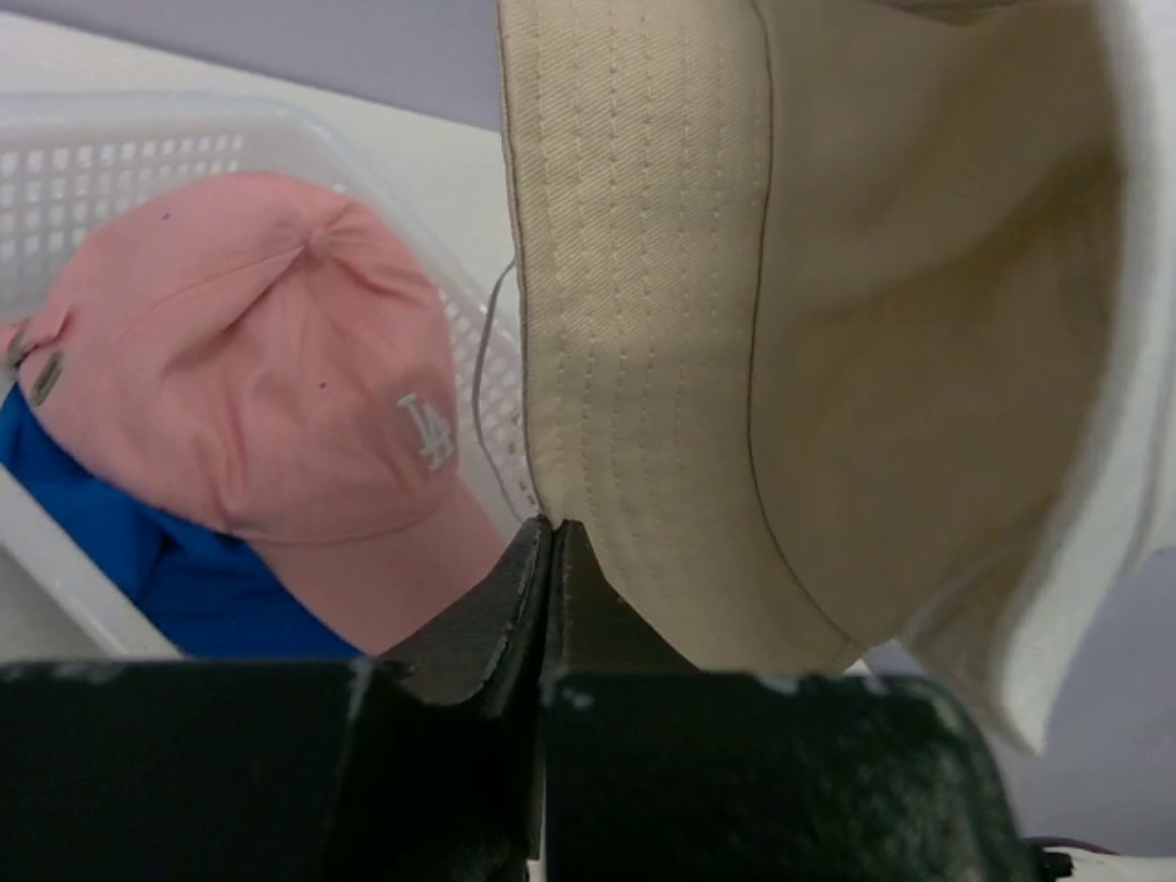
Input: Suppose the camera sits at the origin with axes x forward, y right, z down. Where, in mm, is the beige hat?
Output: 174, 64, -44
